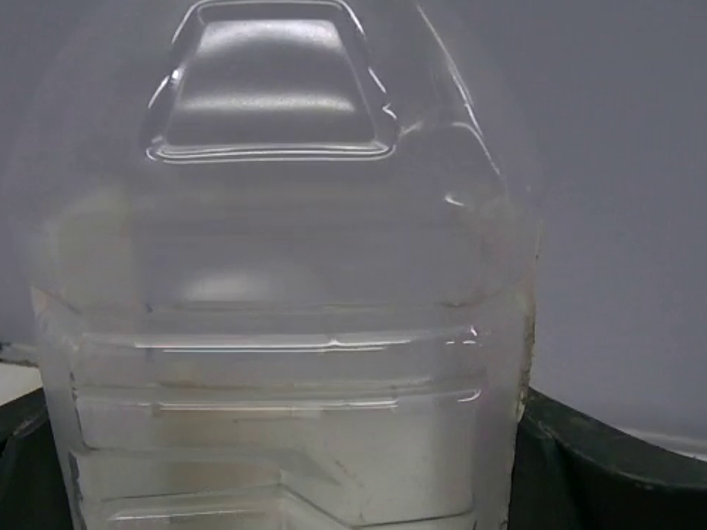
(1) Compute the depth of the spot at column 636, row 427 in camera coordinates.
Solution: Relative to the camera, the spot at column 636, row 427 sits at a depth of 89.8 centimeters.
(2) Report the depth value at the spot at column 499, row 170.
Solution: By my estimate, the spot at column 499, row 170 is 55.8 centimeters from the camera.
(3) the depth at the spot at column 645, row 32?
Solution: The camera is separated from the spot at column 645, row 32 by 52.5 centimeters.
